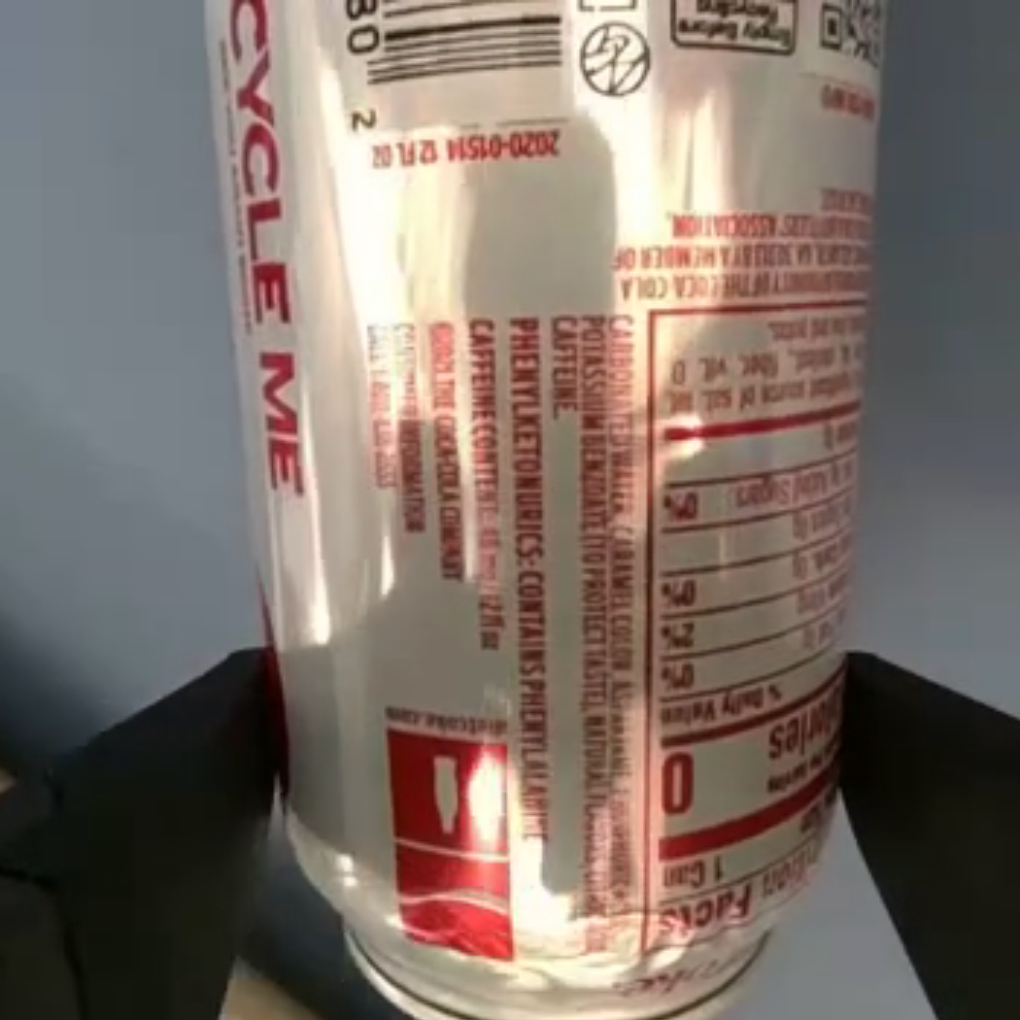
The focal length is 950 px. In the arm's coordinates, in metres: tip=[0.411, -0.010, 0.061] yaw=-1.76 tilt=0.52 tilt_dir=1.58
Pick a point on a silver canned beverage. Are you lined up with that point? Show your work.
Silver canned beverage: pixel (549, 185)
Where the gripper would land: (556, 698)
Offset right in the picture ≈ 0.004 m
Offset up in the picture ≈ 0.058 m
Picture right, in the arm's axes = (cos(yaw), sin(yaw)) = (cos(-1.76), sin(-1.76)) = (-0.188, -0.982)
Picture up, in the arm's axes = (-sin(yaw), cos(yaw)) = (0.982, -0.188)
Move = offset right × picture right + offset up × picture up = 0.004 × (-0.188, -0.982) + 0.058 × (0.982, -0.188) = (0.056, -0.015) m
New position = tip + move = (0.411, -0.010) + (0.056, -0.015) = (0.467, -0.025) m
Distance to move = √(0.056² + (-0.015)²) = 0.058 m
Lined up (within 0.02 m)? 0.058 ≥ 0.02, so no
